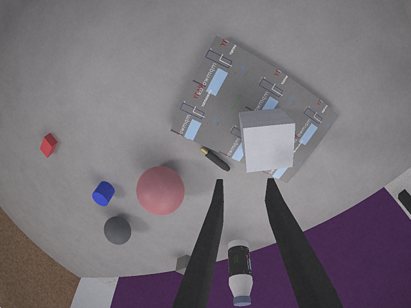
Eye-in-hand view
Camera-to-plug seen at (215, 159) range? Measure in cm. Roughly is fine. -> 24 centimeters
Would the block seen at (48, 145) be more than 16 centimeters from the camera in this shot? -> yep
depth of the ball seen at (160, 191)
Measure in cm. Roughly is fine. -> 21 centimeters
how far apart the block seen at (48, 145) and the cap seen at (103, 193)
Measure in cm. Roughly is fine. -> 14 centimeters
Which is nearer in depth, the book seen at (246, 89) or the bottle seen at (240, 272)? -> the book
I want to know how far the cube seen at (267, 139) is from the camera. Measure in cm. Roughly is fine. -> 16 centimeters
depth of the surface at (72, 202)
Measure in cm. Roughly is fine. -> 34 centimeters
